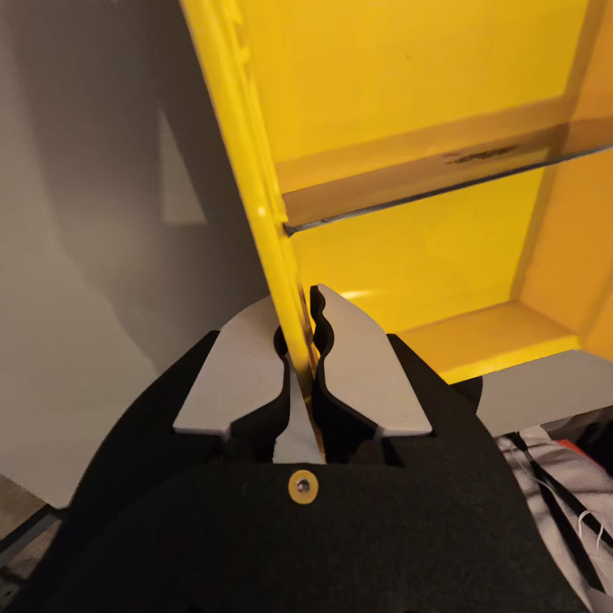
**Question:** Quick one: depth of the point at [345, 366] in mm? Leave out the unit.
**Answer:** 81

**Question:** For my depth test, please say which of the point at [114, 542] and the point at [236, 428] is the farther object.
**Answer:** point at [236, 428]

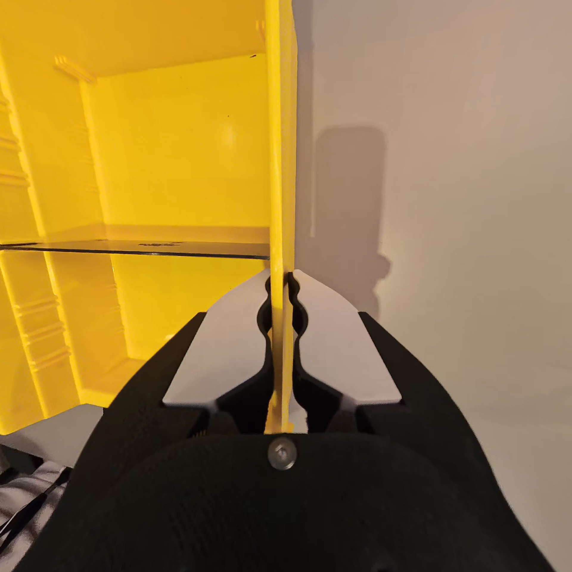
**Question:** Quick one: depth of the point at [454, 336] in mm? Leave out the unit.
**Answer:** 185

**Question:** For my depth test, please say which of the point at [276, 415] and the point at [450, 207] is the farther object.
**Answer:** point at [450, 207]

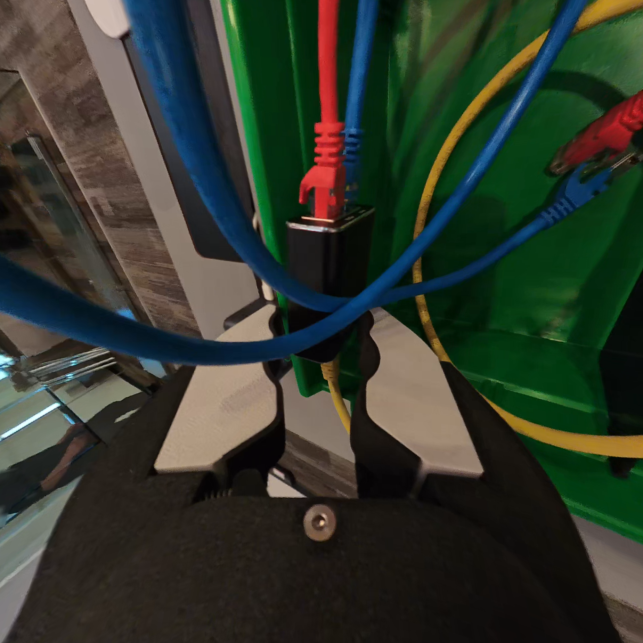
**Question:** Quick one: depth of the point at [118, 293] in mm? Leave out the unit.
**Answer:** 2669

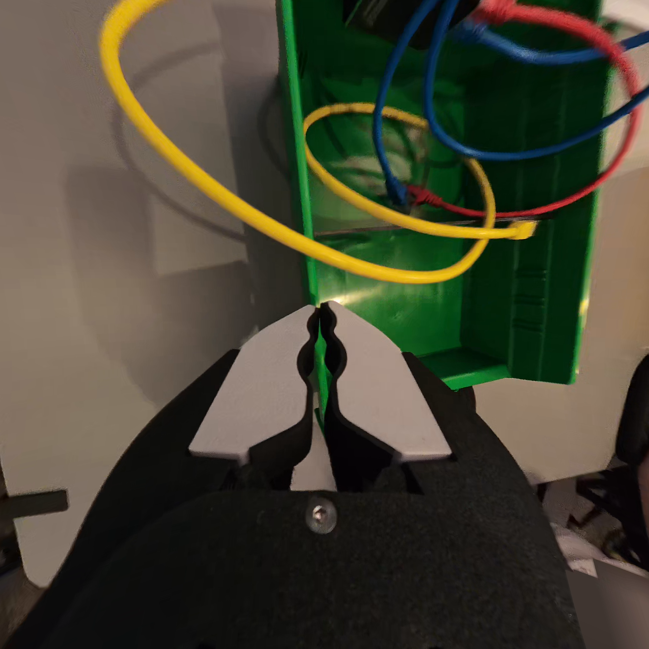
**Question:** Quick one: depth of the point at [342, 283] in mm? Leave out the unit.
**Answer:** 260

